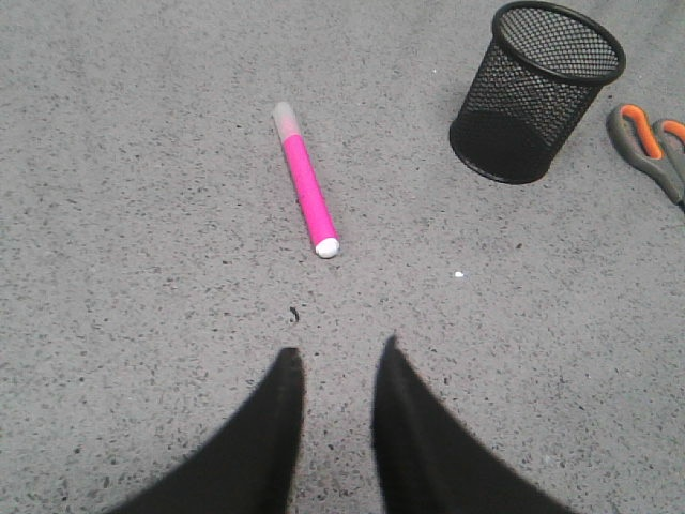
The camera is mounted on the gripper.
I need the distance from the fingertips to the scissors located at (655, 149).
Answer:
42.1 centimetres
